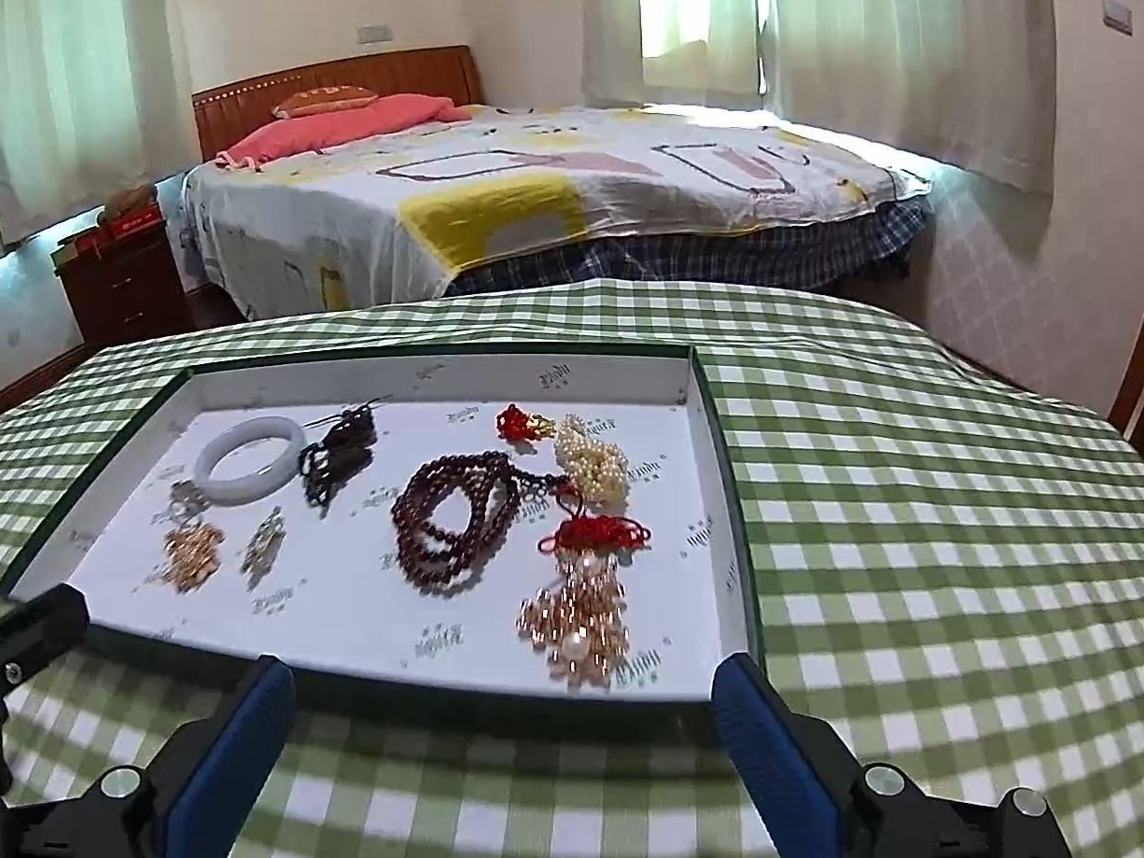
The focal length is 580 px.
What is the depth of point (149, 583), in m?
0.24
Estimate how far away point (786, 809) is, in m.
0.07
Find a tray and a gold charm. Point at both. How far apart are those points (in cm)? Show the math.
Tray: pixel (336, 608), depth ≈ 22.4 cm
Gold charm: pixel (575, 621), depth ≈ 20.5 cm
Gap across the image ≈ 9.4 cm
Depth gap = 22.4 − 20.5 = 1.9 cm
Total distance = √(gap across the image² + depth gap²) = √(9.4² + 1.9²) = 9.6 cm
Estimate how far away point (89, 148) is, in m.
1.48
